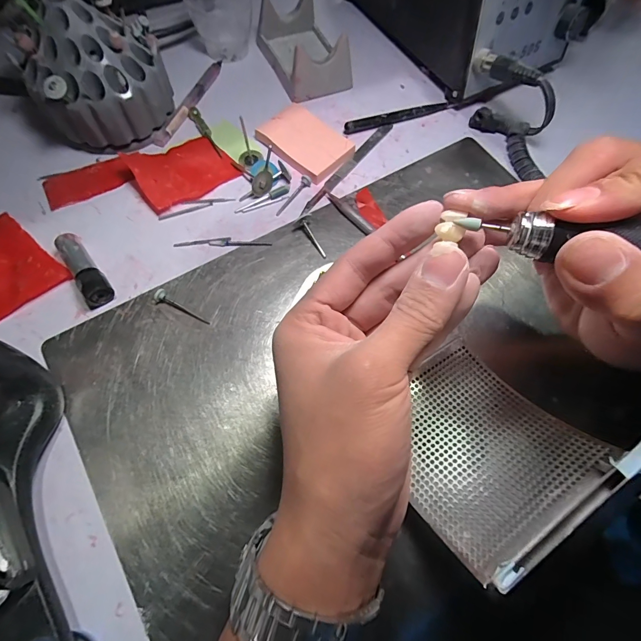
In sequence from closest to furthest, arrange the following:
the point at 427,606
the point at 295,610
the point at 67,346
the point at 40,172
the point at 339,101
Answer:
the point at 295,610 → the point at 427,606 → the point at 67,346 → the point at 40,172 → the point at 339,101

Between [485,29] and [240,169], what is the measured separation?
240 mm

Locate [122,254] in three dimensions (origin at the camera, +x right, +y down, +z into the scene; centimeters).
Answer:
(-15.1, -5.1, 26.7)

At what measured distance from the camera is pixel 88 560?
193 millimetres

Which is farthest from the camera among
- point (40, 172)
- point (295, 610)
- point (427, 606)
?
point (40, 172)

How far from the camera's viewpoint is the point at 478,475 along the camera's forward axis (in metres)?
0.190

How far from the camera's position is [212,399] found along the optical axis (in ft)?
0.749

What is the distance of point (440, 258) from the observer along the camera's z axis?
137 millimetres

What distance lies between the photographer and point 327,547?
4.70 inches

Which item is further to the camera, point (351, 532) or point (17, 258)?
point (17, 258)

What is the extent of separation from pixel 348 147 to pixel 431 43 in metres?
0.150

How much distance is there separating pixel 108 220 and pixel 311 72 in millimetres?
225

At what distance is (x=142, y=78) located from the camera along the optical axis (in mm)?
276

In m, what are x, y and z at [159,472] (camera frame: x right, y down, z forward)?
(-0.097, 0.091, 0.210)

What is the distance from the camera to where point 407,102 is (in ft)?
1.191

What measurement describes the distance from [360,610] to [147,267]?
0.248 metres

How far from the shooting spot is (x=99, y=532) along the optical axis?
0.651ft

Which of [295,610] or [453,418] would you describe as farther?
[453,418]

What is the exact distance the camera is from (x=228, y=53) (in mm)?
364

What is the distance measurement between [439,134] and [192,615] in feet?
1.357

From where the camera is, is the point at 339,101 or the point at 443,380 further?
the point at 339,101

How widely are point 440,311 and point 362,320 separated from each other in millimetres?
39

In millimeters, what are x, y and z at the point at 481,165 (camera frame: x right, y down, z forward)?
(149, -143, 323)
